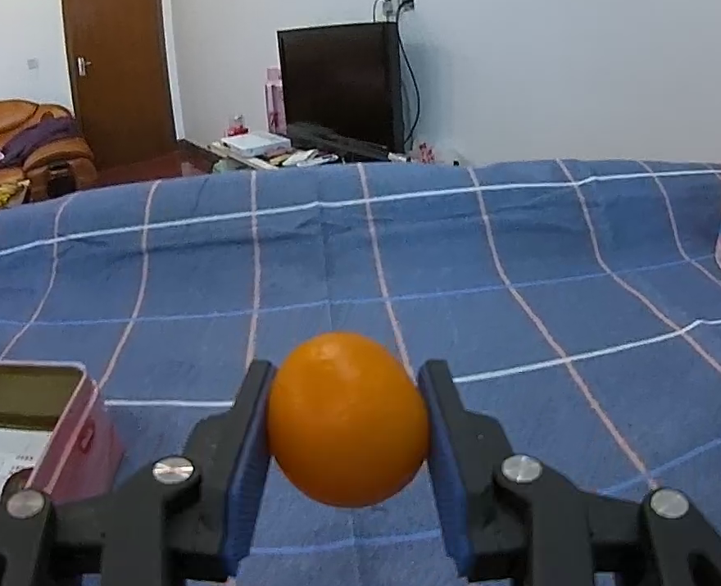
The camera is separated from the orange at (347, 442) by 9.3 cm.
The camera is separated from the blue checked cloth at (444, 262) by 36.7 cm.
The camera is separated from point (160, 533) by 6.3 cm.
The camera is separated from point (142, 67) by 366.5 cm.
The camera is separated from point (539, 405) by 23.9 cm.
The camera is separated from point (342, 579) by 16.3 cm.
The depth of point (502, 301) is 33.0 cm.
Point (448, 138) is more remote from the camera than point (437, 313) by 125.3 cm.
